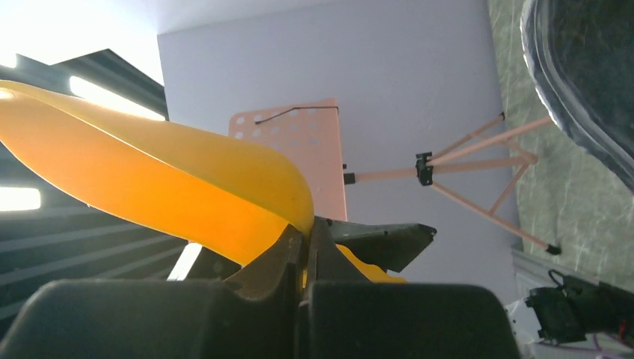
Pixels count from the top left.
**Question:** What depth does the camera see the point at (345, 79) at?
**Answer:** 34.3 inches.

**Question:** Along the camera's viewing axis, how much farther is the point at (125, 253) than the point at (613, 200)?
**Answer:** 87.2 inches.

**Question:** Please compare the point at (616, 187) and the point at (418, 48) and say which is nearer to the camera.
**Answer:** The point at (616, 187).

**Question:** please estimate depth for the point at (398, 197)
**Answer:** 34.0 inches.

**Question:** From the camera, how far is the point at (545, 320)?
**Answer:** 21.2 inches.

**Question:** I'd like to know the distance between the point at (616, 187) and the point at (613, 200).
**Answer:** 0.9 inches.

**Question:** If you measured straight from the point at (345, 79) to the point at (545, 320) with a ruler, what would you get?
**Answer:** 26.8 inches.

